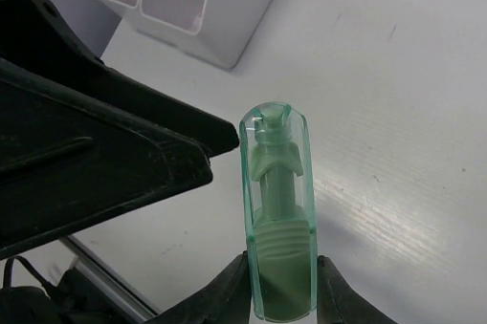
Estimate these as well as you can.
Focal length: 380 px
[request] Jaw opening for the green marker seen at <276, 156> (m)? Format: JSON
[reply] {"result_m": 0.022}
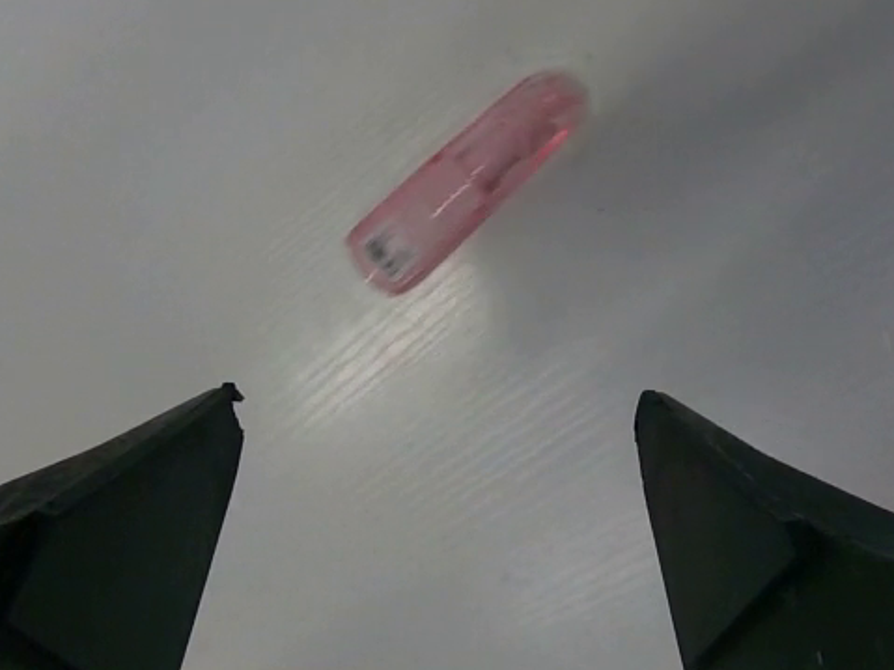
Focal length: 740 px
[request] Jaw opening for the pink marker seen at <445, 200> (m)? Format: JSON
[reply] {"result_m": 0.024}
